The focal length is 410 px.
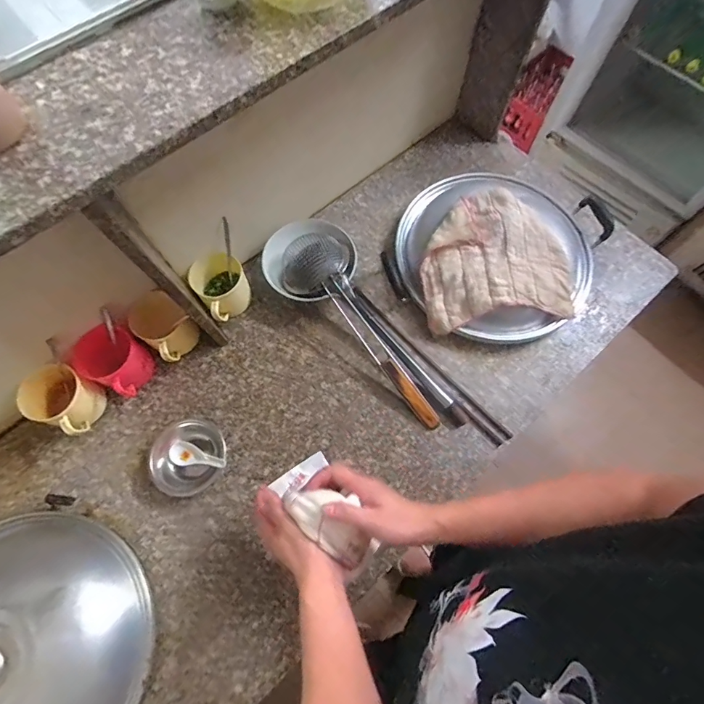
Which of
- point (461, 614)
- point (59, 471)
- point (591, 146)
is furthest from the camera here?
point (591, 146)

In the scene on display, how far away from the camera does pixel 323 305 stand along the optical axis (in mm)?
826

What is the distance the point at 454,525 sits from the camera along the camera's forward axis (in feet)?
1.537

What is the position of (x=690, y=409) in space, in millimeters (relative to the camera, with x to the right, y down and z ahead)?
(1318, 225, 1586)

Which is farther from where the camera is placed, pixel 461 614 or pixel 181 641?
pixel 181 641

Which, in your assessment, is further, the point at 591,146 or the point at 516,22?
the point at 591,146

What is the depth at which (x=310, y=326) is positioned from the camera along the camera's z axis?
813 mm

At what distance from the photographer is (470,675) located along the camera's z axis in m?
0.326

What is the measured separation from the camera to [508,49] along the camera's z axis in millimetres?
810

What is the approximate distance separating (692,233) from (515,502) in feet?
5.240

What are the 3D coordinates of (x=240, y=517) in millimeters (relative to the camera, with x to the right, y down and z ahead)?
(-190, 283, 696)

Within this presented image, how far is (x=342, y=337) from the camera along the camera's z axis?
2.637 feet

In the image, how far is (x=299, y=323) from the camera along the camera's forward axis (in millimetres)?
817

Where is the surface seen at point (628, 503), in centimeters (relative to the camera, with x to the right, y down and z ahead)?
(28.2, 15.4, 41.6)

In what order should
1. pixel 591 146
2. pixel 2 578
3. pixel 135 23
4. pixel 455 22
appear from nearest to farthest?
pixel 135 23 < pixel 2 578 < pixel 455 22 < pixel 591 146

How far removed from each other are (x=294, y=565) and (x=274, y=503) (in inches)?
3.08

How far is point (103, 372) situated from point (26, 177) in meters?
0.404

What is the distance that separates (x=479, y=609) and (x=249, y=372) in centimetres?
54.8

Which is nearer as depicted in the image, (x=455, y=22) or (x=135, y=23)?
(x=135, y=23)

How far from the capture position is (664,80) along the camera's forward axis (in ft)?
4.104

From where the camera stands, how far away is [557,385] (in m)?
0.769

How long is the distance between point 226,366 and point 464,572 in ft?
1.801

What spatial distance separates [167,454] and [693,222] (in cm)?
188.0
